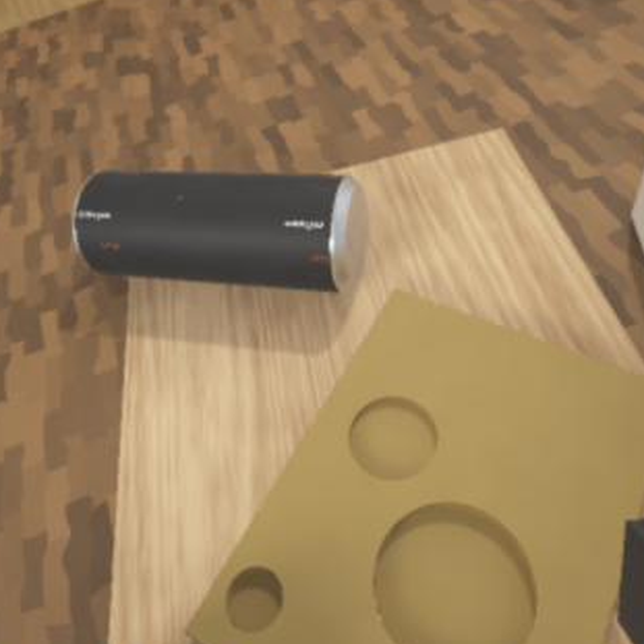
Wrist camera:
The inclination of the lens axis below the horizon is 54 deg.
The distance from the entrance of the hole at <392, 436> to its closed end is 0.4 cm.
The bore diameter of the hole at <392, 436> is 3.3 cm.
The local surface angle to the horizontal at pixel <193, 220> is 35 deg.
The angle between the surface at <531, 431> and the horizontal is 0 deg.
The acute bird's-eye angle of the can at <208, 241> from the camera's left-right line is 13 deg.
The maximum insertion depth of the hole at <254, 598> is 0.8 cm.
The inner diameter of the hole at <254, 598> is 2.0 cm.
